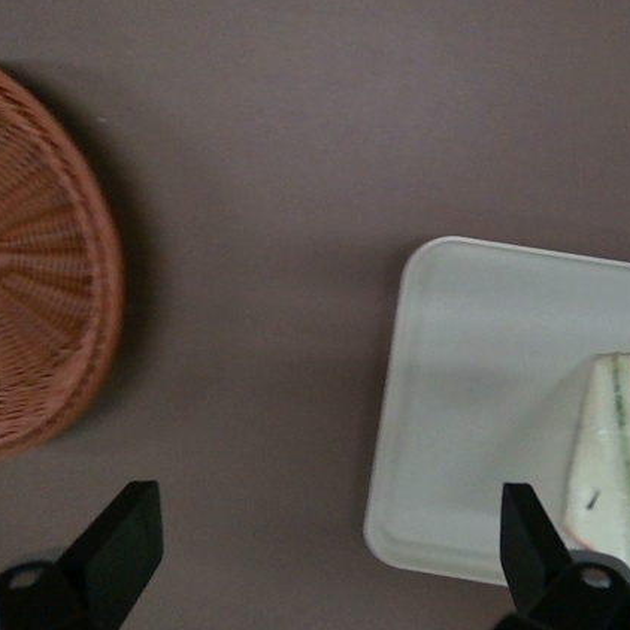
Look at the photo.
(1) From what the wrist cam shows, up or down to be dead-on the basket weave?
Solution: Up, in the camera frame.
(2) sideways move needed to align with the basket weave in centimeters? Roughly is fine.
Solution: 26 cm left, approximately.
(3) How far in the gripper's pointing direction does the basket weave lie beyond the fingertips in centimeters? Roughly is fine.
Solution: Roughly 27 cm.
